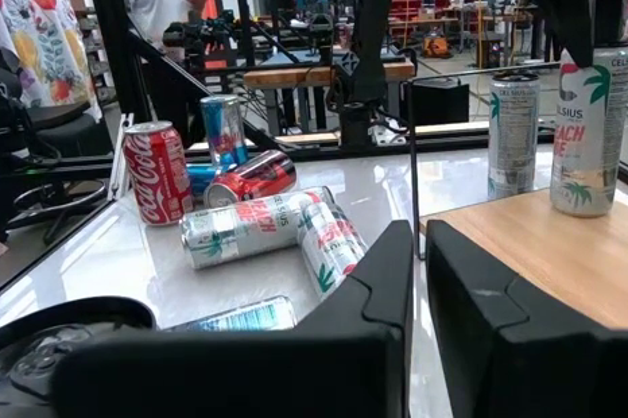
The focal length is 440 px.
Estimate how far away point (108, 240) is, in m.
0.517
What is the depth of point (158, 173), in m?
0.524
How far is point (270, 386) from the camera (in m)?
0.036
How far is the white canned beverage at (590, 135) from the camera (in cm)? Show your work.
Physical size ≈ 15.1 cm
Edges: (584, 216), (598, 48)
Size in the image = √((598 - 584)² + (216 - 48)²) = 169 px
Depth = focal length × physical size / size in the image = 440 × 15.1 / 169 = 39.3 cm
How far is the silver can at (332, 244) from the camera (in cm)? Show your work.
Physical size ≈ 5.1 cm
Edges: (305, 258), (357, 232)
Size in the image = √((357 - 305)² + (258 - 232)²) = 58 px
Depth = focal length × physical size / size in the image = 440 × 5.1 / 58 = 38.7 cm
